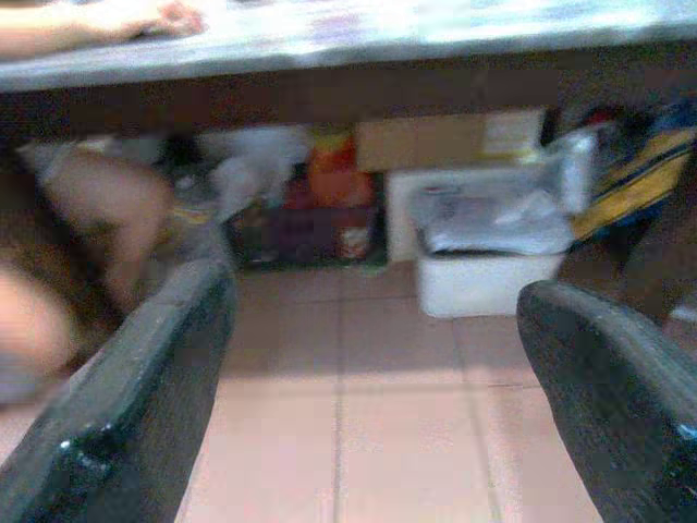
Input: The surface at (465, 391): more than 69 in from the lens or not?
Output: No
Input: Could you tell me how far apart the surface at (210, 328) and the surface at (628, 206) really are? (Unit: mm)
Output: 1067 mm
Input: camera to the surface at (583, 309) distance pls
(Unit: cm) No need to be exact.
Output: 8 cm
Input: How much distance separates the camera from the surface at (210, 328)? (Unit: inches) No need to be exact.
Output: 3 in
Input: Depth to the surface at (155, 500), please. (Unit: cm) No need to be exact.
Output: 6 cm
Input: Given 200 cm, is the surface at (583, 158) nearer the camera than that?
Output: Yes
